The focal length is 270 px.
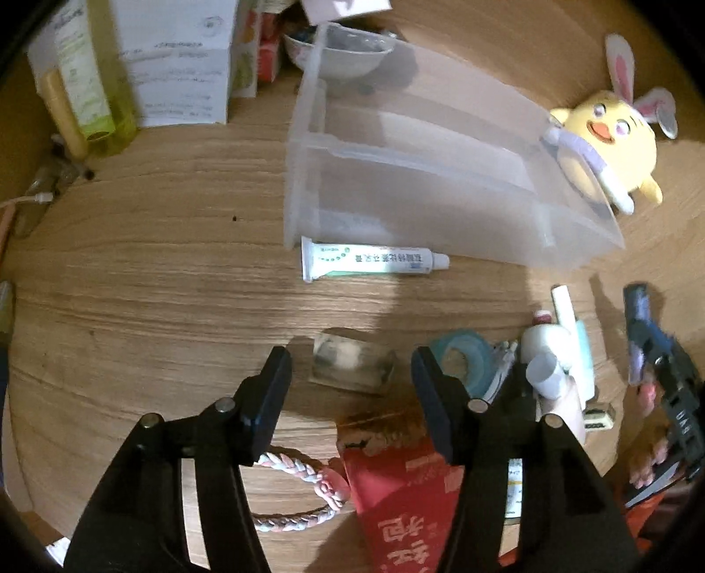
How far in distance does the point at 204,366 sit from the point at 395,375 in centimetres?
9.8

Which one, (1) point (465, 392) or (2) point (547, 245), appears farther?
(2) point (547, 245)

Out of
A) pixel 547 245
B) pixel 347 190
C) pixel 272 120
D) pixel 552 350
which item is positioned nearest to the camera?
pixel 347 190

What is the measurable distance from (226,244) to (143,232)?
60 mm

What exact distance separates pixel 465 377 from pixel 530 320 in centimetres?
8.2

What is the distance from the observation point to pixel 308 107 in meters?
0.081

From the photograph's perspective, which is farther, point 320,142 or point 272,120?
point 272,120

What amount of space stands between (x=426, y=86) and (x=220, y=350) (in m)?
0.253

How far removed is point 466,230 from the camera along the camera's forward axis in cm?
13.7

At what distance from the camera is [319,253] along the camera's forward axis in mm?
139

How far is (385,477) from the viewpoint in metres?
0.089

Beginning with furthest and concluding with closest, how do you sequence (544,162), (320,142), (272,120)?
(544,162), (272,120), (320,142)

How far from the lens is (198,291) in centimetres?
12.6

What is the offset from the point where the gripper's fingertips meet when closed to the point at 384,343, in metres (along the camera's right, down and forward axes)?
(0.017, -0.004, 0.010)

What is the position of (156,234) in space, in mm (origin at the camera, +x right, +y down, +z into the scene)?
(-117, -30, 129)

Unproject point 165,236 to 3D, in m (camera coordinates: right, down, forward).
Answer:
(-0.111, -0.029, 0.131)

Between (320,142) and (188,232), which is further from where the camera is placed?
(188,232)

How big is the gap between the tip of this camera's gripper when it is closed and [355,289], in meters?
0.037

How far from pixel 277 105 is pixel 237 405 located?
0.744 ft

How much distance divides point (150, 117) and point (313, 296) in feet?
0.699

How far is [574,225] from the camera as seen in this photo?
4.70 inches

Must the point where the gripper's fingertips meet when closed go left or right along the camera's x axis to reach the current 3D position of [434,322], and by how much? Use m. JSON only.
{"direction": "right", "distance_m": 0.048}

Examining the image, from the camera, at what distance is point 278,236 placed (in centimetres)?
14.8

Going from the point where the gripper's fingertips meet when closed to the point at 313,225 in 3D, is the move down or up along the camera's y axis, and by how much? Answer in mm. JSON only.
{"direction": "up", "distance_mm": 64}

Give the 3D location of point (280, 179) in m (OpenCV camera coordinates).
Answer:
(-0.046, -0.068, 0.162)

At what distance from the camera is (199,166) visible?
0.498 feet

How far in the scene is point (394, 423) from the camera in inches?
4.30
